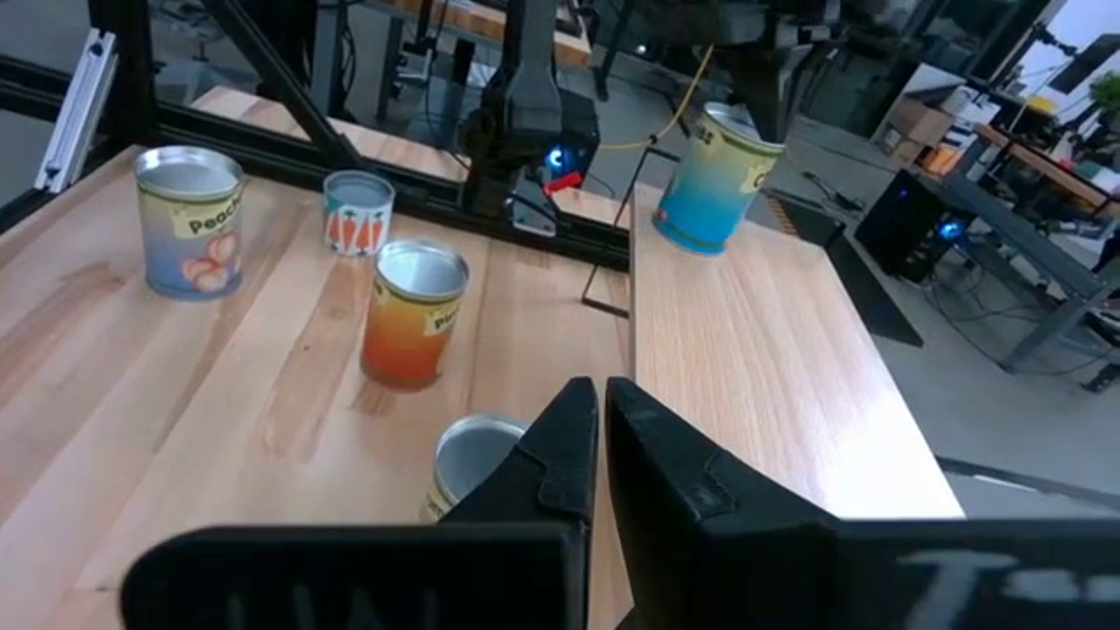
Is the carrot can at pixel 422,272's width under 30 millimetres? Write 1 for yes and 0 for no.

0

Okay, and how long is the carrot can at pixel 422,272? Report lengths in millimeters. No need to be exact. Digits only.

113

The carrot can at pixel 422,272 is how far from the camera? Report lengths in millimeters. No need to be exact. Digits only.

404

